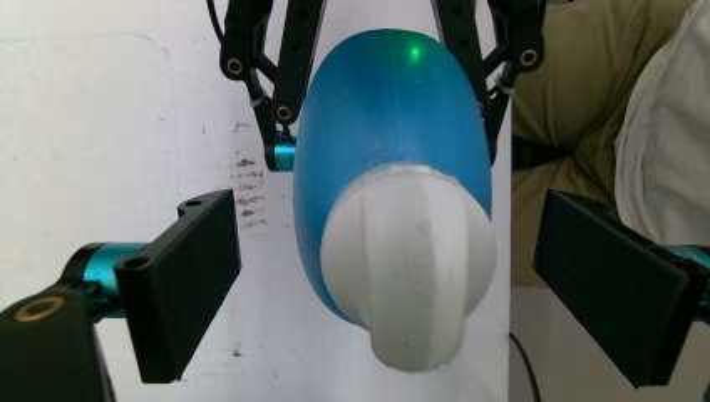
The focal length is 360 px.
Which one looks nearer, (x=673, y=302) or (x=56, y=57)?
(x=673, y=302)

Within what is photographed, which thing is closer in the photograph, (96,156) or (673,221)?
(96,156)

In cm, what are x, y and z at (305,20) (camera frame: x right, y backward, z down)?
(-1.6, -11.9, -5.9)

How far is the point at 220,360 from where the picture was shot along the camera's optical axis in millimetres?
344

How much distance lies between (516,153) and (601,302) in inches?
20.20

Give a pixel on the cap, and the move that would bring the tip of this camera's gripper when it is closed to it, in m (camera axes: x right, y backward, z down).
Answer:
(411, 268), offset (0.000, 0.052, 0.004)

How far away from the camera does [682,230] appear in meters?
0.376

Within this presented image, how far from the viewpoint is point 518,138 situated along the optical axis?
1.742ft

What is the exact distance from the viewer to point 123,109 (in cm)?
32.3

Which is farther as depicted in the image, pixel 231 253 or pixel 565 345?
pixel 565 345

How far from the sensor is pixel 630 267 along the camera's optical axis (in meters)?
0.072

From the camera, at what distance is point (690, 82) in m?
0.360

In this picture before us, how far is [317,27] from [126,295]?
0.098 m

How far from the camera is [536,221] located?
460 millimetres

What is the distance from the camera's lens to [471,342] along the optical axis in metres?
0.341

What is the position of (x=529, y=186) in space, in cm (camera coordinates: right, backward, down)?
(23.7, -49.0, -1.9)

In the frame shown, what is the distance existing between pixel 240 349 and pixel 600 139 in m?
0.474
